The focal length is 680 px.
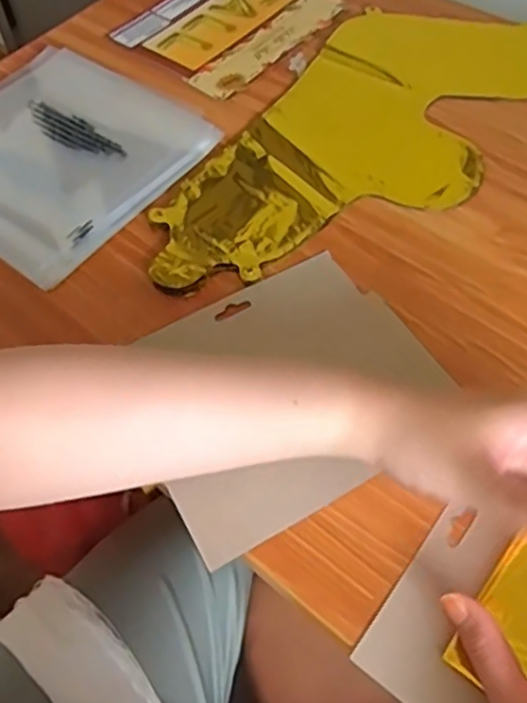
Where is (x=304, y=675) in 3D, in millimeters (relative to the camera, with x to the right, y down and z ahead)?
(37, 289, 631)

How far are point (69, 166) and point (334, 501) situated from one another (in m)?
0.35

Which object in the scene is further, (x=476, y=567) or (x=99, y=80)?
(x=99, y=80)

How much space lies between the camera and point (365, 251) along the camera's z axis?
0.51 m

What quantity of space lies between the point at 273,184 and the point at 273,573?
303mm

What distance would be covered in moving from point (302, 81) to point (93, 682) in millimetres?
532

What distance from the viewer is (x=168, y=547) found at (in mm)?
650

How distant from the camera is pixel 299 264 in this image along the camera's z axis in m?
0.50

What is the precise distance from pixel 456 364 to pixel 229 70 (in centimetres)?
35.7

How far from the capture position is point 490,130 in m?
0.56

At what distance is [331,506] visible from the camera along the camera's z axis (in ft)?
1.34

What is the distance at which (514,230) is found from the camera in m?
0.51

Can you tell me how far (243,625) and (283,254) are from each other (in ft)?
1.18

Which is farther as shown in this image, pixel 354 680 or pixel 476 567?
pixel 354 680

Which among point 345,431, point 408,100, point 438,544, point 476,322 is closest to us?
point 345,431

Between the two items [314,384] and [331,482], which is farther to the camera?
[331,482]

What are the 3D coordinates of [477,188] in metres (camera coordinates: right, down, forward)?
(0.168, -0.128, 0.532)

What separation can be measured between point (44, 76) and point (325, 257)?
33.4 centimetres

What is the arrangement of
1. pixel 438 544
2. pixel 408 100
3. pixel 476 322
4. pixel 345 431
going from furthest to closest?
pixel 408 100 → pixel 476 322 → pixel 438 544 → pixel 345 431

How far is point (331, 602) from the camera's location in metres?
0.38

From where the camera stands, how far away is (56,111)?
0.60 m

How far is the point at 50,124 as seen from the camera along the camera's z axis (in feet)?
1.90

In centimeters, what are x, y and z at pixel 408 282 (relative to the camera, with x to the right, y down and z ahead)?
(10.5, -5.1, 49.5)
